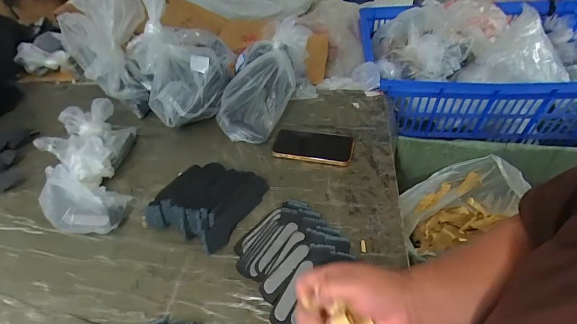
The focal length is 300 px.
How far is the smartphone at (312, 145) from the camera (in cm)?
57.7
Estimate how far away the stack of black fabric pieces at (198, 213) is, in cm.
48.9
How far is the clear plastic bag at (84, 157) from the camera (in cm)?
53.6
